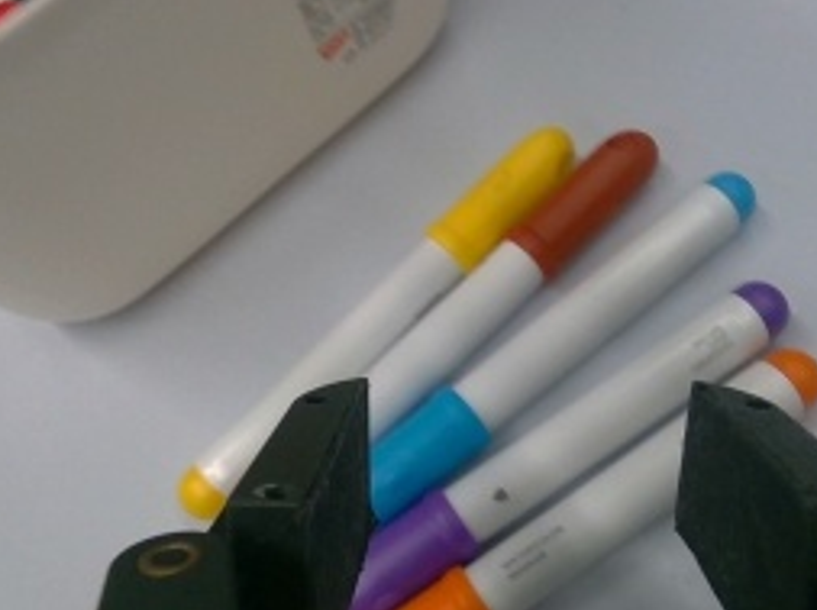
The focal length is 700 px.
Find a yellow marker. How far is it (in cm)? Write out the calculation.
Location: (398, 298)
Opposite edges: (183, 498), (566, 137)
Size in pixels = sqrt((566 - 183)**2 + (498 - 137)**2) = 526 px
True size ~ 13.4 cm
Depth = focal length * true size / size in pixels = 700 * 13.4 / 526 = 17.8 cm
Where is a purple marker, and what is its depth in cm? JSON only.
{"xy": [579, 443], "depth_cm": 15.7}
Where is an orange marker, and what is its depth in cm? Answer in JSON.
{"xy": [550, 556], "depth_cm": 14.8}
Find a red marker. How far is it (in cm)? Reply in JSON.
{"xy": [508, 275], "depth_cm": 17.5}
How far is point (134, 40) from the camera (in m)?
0.145
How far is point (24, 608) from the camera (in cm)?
18.0
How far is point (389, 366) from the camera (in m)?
0.171
